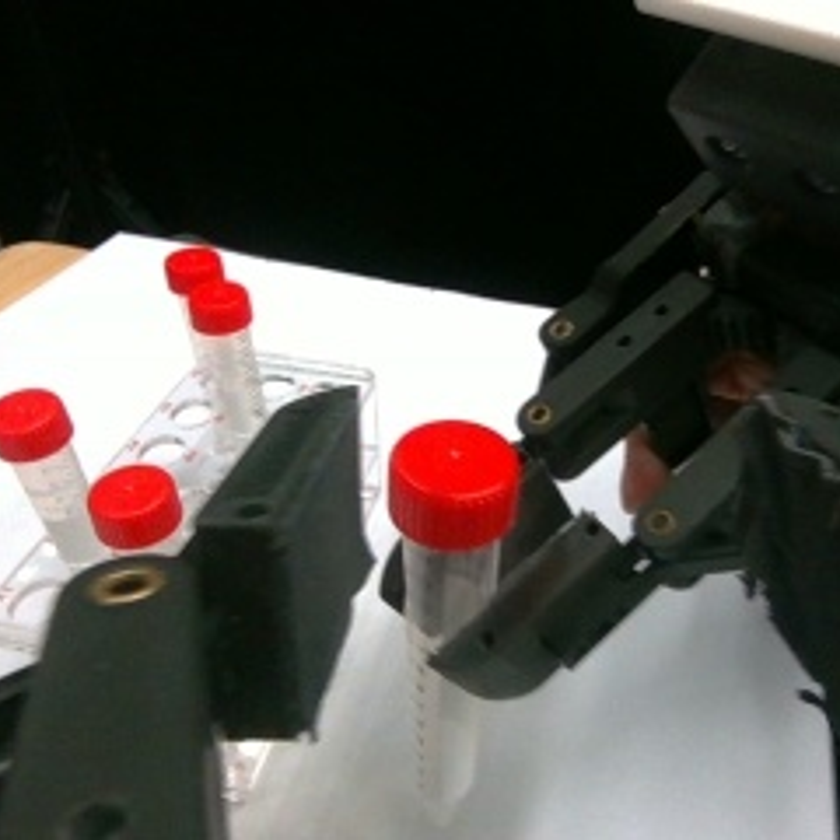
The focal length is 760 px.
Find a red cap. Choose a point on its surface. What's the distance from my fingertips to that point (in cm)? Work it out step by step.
Where the fingertips would meet: at (547, 471), depth ≈ 11.4 cm
Red cap: at (453, 463), depth ≈ 12.3 cm
Forward = object depth − fingertip depth = 12.3 − 11.4 = 0.9 cm
Right of the fingertips ≈ -1.4 cm
Down from the fingertips ≈ -0.1 cm
Distance = √(forward² + right² + down²) = √(0.9² + (-1.4)² + (-0.1)²) = 1.7 cm
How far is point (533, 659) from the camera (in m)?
0.138
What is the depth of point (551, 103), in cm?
88.8
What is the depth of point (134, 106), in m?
1.231
